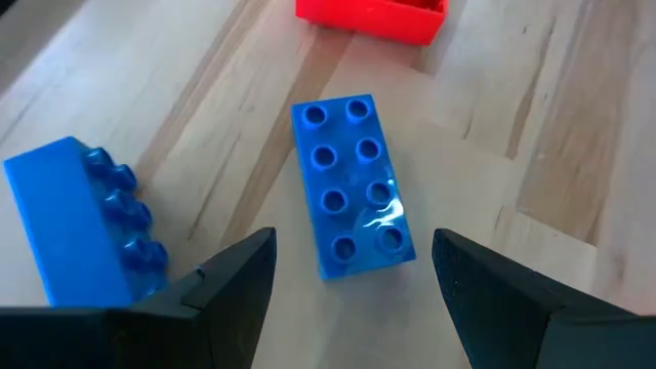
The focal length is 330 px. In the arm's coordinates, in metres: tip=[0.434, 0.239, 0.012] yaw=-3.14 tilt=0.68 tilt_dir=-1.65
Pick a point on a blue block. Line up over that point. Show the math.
Blue block: pixel (352, 185)
Going straight down, the gripper lands at: (361, 245)
Gap right in the picture ≈ -0.002 m
Gap up in the picture ≈ 0.020 m
Picture right, in the arm's axes = (cos(yaw), sin(yaw)) = (cos(-3.14), sin(-3.14)) = (-1.000, -0.002)
Picture up, in the arm's axes = (-sin(yaw), cos(yaw)) = (0.002, -1.000)
Move = gap right × picture right + gap up × picture up = -0.002 × (-1.000, -0.002) + 0.020 × (0.002, -1.000) = (0.002, -0.020) m
Goal = tip + move = (0.434, 0.239) + (0.002, -0.020) = (0.436, 0.219) m
Distance to move = √(0.002² + (-0.020)²) = 0.02010 m
Already lined up (within 0.02 m)? 0.02010 ≥ 0.02, so no
